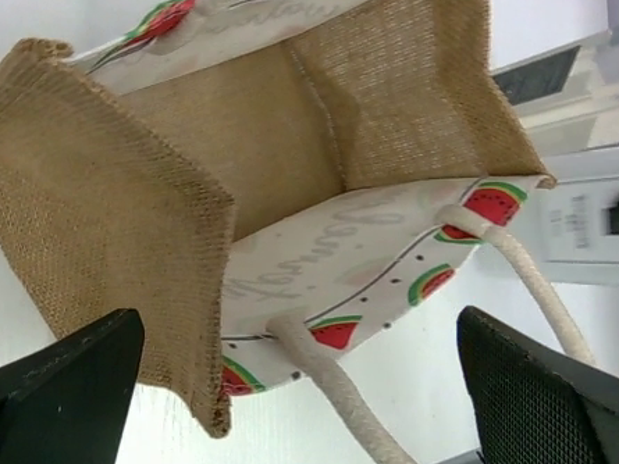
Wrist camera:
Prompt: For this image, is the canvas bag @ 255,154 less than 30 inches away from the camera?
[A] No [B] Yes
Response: B

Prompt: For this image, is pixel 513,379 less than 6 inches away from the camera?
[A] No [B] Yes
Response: B

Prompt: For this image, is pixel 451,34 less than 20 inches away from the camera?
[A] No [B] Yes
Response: B

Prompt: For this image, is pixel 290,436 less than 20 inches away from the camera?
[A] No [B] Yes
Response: B

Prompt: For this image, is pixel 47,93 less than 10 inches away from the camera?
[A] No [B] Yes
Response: B

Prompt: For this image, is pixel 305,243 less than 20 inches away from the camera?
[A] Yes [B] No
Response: A

